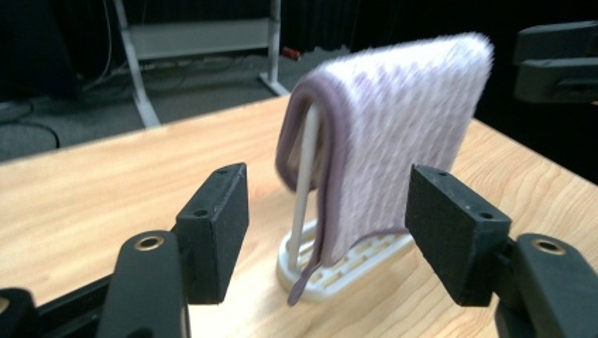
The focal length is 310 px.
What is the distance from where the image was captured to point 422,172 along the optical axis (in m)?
0.093

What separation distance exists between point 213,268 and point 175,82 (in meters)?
1.949

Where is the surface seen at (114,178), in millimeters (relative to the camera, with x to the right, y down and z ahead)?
(-208, 10, 343)

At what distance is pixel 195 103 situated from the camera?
65.37 inches

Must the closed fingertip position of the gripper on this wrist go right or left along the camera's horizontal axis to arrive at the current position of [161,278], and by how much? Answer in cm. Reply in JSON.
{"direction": "left", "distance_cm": 3.5}

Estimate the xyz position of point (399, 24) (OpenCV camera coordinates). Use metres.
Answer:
(0.448, -0.649, 1.362)

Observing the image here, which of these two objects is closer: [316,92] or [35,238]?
[316,92]

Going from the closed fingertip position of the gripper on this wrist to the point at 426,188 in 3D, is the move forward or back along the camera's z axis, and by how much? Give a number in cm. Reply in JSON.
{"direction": "back", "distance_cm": 2.4}

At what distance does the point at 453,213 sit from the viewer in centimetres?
7.6

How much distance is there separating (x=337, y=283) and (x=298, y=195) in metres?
0.104

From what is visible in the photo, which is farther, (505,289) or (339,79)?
(339,79)

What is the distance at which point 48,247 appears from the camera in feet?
0.898

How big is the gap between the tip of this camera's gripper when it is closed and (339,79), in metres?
0.074

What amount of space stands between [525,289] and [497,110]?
1.345 metres

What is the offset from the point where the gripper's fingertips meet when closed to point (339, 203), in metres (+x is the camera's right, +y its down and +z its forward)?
(0.016, 0.015, 0.085)

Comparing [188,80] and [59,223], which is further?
[188,80]

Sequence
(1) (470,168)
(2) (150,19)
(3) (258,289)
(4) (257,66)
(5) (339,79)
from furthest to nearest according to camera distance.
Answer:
(4) (257,66) > (2) (150,19) > (1) (470,168) > (3) (258,289) > (5) (339,79)

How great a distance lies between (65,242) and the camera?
0.914ft

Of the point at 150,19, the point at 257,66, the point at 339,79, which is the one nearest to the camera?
the point at 339,79

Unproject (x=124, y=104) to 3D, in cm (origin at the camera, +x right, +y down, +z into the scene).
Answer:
(-90.2, -33.4, 157.2)

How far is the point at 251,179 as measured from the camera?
0.367 meters

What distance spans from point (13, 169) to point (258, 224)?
280 millimetres

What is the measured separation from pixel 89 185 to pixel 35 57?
1.327 metres

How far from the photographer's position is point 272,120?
0.465 meters

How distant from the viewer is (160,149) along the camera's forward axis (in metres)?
0.388

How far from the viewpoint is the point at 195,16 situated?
5.886 feet

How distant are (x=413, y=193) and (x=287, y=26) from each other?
234.9 cm
